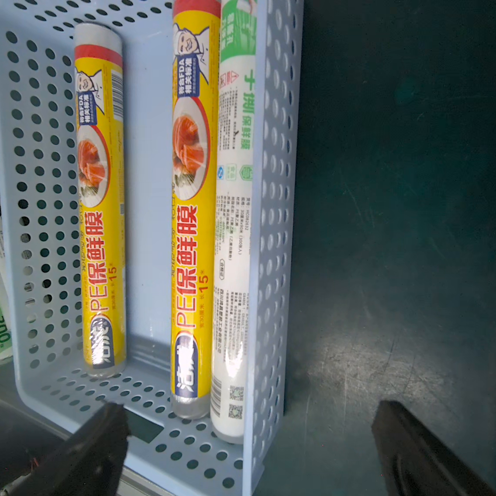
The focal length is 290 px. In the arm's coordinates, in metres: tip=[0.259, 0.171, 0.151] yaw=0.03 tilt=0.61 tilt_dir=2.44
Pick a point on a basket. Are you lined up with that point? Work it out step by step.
Basket: pixel (208, 470)
Going straight down, the gripper lands at: (336, 317)
Error right in the picture ≈ -0.072 m
Error up in the picture ≈ -0.095 m
Picture right, in the arm's axes = (cos(yaw), sin(yaw)) = (cos(0.03), sin(0.03)) = (1.000, 0.030)
Picture up, in the arm's axes = (-sin(yaw), cos(yaw)) = (-0.030, 1.000)
Move = error right × picture right + error up × picture up = -0.072 × (1.000, 0.030) + (-0.095) × (-0.030, 1.000) = (-0.069, -0.097) m
Target = tip + move = (0.259, 0.171) + (-0.069, -0.097) = (0.190, 0.074) m
Distance to move = √((-0.069)² + (-0.097)²) = 0.119 m
Lined up (within 0.02 m)? 0.119 ≥ 0.02, so no
